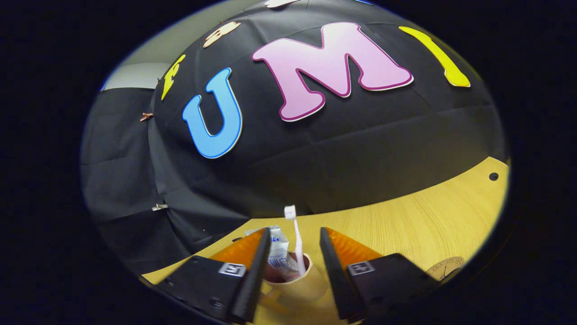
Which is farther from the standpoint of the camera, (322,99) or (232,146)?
(232,146)

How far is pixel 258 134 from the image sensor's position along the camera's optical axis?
370 millimetres

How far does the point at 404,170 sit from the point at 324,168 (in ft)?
0.717

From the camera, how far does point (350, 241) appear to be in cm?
10.2

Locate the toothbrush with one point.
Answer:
[299, 253]

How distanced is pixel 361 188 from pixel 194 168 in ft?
2.067

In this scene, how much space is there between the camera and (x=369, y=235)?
248mm

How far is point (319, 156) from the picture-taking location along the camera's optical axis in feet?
1.148

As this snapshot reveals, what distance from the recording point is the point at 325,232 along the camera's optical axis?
0.125 meters

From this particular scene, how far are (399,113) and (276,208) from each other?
1.650ft

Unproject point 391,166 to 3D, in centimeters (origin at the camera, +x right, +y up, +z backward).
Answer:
(25.7, 0.1, -29.7)

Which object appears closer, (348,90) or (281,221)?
(348,90)

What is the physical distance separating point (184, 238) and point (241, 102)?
2.847 feet

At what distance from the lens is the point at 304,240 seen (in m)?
0.325

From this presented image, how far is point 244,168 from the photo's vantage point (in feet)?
1.433

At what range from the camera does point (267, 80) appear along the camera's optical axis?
1.002 ft

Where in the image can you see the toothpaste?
(277, 250)

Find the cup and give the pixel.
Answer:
[293, 280]

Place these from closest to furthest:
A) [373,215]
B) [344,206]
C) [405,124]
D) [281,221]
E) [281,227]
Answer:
1. [405,124]
2. [373,215]
3. [344,206]
4. [281,227]
5. [281,221]

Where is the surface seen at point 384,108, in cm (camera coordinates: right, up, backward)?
(21.3, 14.8, -25.0)
